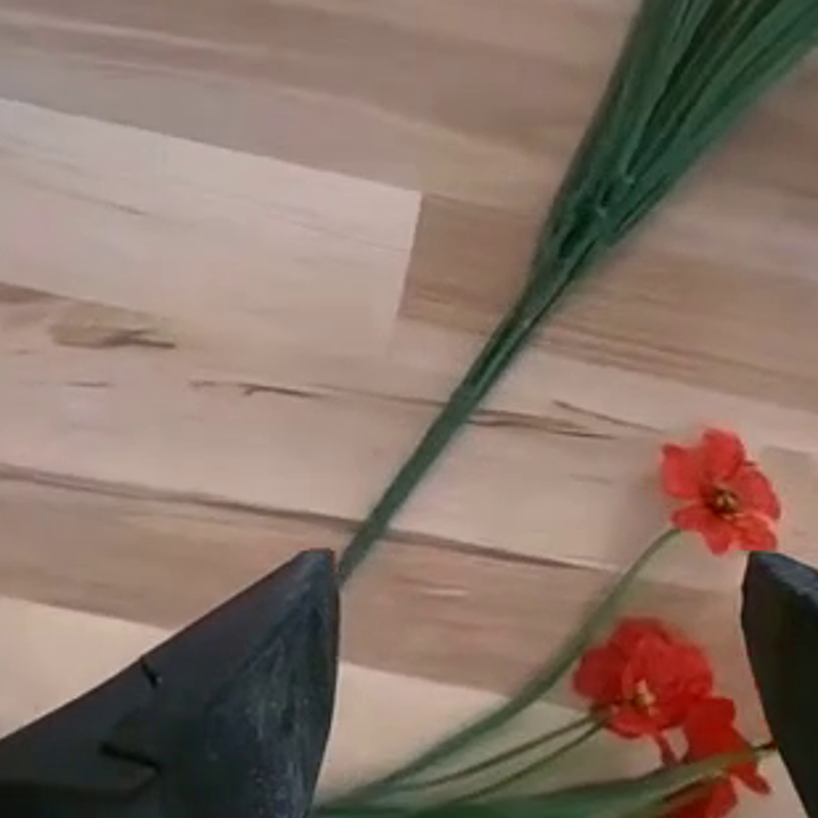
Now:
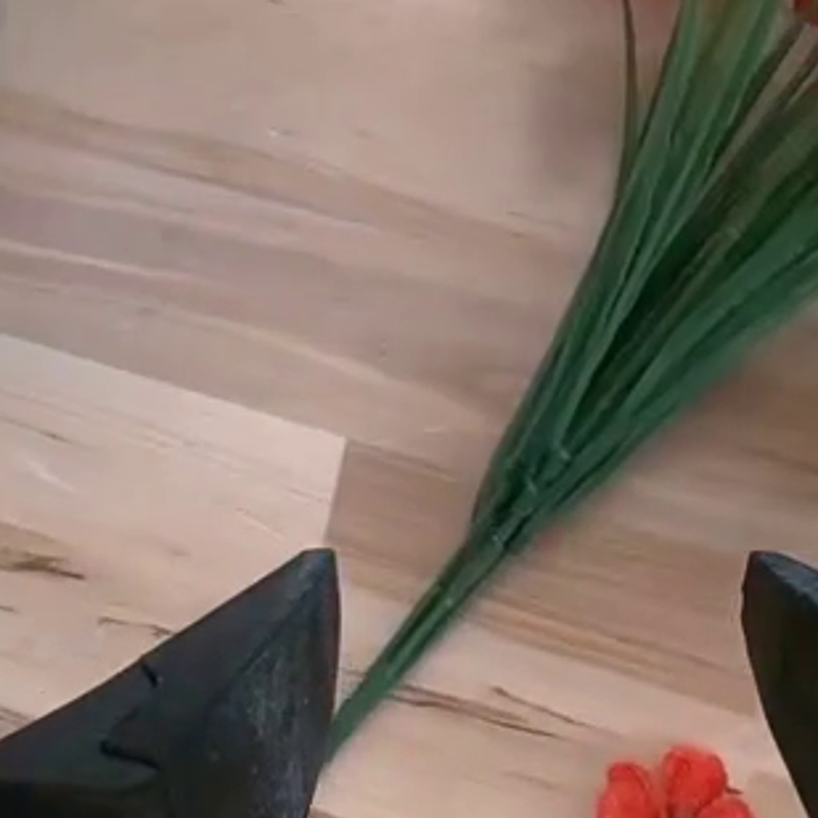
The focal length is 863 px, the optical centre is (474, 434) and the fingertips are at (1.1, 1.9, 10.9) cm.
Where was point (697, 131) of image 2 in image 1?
out of view
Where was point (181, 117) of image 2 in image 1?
out of view
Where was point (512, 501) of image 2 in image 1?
[581, 229]
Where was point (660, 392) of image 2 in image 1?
[704, 124]
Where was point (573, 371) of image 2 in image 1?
[636, 107]
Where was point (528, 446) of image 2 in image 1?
[593, 180]
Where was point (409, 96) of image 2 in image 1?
out of view
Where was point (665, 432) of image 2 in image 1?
[697, 167]
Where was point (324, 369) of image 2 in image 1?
[398, 130]
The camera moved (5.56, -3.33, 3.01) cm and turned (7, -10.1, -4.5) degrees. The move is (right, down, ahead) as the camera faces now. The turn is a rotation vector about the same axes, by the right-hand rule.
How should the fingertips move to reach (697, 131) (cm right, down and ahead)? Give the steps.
In image 1: out of view, so can't triangulate
Estimated depth ≈ 15.1 cm
Right of the camera = (x - centre x) * depth / focal length = (697 - 474) * 15.1 / 863 = 3.9 cm
Down from the camera = (y - centre y) * depth / focal length = (131 - 434) * 15.1 / 863 = -5.3 cm
From the fingertips = (right, down, depth) - fingertips = (3.9, -5.3, 15.1) - (1.1, 1.9, 10.9) = (2.8, -7.2, 4.2) cm
Between the fingers? no
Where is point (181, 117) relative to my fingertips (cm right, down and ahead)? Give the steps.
In image 1: out of view, so can't triangulate
Estimated depth ≈ 18.0 cm
Right of the camera = (x - centre x) * depth / focal length = (181 - 474) * 18.0 / 863 = -6.1 cm
Down from the camera = (y - centre y) * depth / focal length = (117 - 434) * 18.0 / 863 = -6.6 cm
From the fingertips = (right, down, depth) - fingertips = (-6.1, -6.6, 18.0) - (1.1, 1.9, 10.9) = (-7.2, -8.5, 7.1) cm
Between the fingers? no
